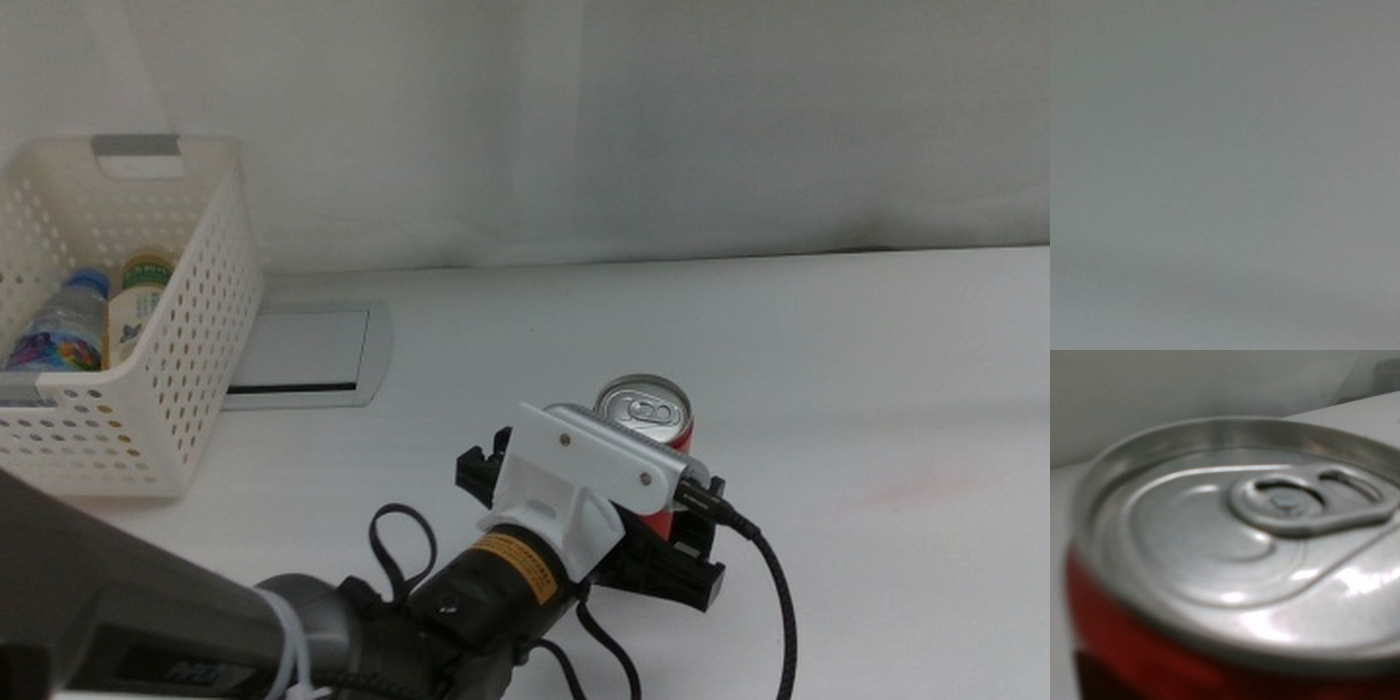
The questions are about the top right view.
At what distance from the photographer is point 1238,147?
1.394 ft

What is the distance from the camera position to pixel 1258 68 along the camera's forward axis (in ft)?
1.49

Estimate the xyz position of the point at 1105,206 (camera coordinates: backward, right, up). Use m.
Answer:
(-0.396, -0.051, -0.014)

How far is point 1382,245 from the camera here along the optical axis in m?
0.41

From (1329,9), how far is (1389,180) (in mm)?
105

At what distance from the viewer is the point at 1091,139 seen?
41.5 centimetres

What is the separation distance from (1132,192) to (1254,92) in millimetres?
83

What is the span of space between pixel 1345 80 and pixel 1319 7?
0.05m

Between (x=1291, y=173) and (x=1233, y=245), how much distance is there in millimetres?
48

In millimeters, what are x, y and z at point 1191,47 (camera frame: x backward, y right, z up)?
(-455, -17, 62)

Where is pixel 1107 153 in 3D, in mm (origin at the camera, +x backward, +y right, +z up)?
(-412, -52, 10)

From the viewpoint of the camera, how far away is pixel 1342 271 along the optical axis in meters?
0.40

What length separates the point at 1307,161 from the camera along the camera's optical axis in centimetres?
42.7

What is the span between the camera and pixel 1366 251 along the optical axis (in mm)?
405

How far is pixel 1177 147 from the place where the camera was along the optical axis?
420 millimetres

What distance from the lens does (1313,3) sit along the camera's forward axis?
486 millimetres

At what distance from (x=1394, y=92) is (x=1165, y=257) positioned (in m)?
0.15
